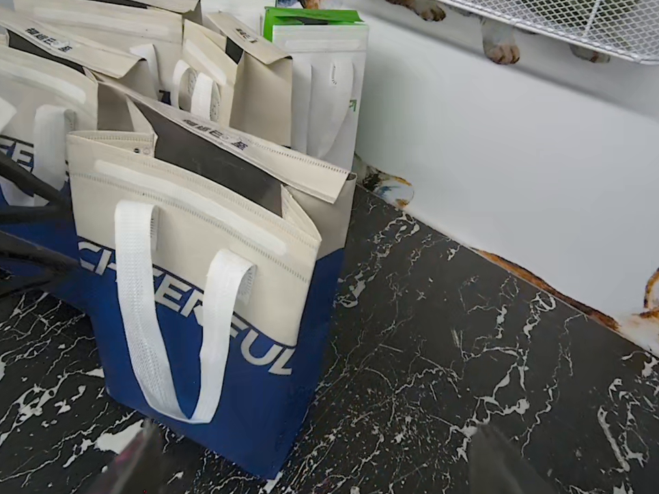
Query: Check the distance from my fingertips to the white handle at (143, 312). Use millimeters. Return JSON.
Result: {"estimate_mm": 243}
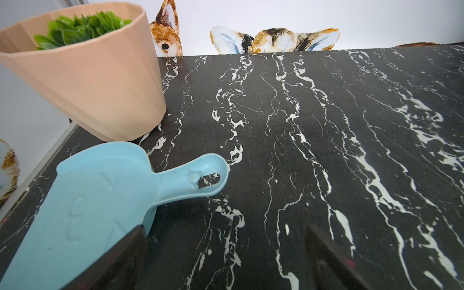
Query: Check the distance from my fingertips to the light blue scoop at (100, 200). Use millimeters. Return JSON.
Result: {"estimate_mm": 142}
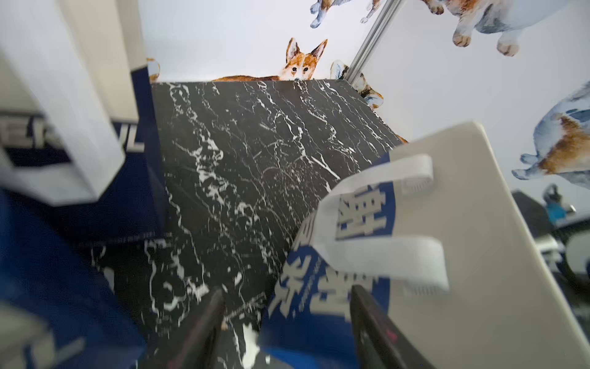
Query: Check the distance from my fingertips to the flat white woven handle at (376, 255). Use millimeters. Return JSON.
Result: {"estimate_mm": 89}
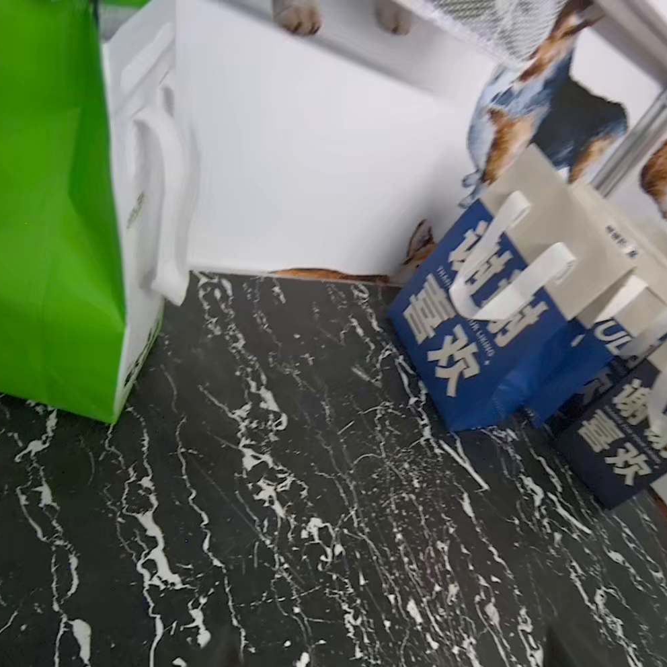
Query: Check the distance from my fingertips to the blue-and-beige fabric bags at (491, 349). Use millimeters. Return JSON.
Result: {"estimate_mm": 447}
